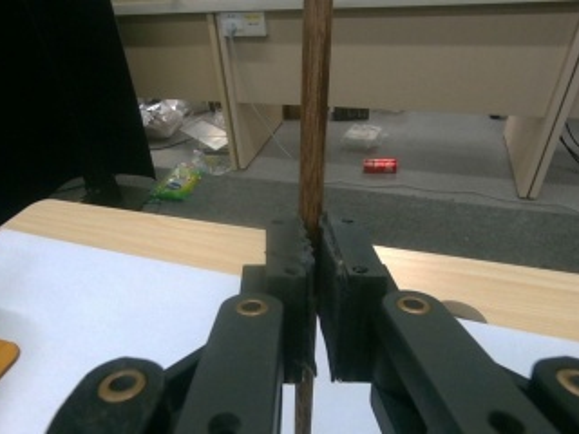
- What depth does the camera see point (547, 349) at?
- about 286 millimeters
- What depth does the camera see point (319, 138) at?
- about 84 millimeters
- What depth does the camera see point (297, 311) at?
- about 78 millimeters
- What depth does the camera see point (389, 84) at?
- about 1435 millimeters
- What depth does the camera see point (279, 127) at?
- about 2213 millimeters
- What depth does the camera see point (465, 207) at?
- about 1531 millimeters
